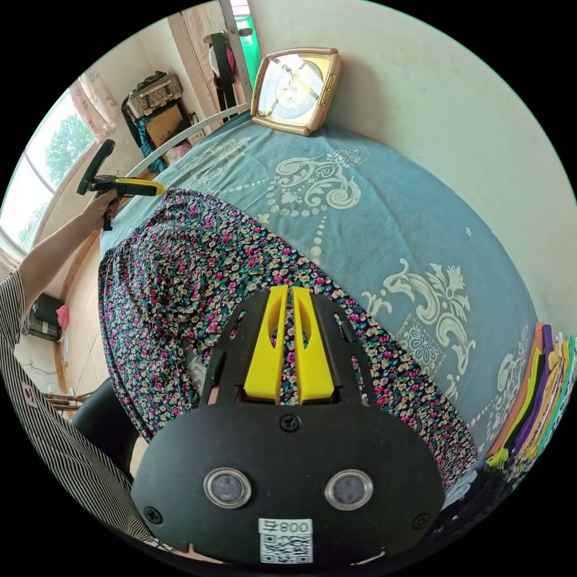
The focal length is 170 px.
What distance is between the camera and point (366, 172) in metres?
0.359

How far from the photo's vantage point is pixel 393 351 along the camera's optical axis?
236 millimetres

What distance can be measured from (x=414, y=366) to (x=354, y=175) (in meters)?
0.455

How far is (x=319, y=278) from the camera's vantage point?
28.5 centimetres

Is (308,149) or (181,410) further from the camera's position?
(308,149)

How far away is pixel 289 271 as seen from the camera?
0.297 meters

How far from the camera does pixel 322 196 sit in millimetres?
348

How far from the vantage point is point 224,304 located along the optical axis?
0.946ft

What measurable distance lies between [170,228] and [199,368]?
0.348 meters

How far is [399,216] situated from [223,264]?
396mm

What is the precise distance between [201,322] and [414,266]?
16.57 inches

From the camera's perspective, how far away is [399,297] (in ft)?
0.875

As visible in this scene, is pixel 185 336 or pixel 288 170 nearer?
pixel 185 336

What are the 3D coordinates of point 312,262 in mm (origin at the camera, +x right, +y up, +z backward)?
(39, 56, -292)

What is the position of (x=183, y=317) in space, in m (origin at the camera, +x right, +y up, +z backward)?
(-0.198, -0.041, -0.275)

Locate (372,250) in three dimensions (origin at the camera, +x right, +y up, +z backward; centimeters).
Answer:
(15.9, 8.4, -29.6)

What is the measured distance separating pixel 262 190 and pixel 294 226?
15.1 cm

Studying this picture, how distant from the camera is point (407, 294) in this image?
266mm

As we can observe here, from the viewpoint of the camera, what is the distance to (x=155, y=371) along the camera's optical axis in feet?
0.838

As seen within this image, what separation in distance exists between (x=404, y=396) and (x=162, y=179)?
3.252 ft

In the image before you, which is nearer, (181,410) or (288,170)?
(181,410)
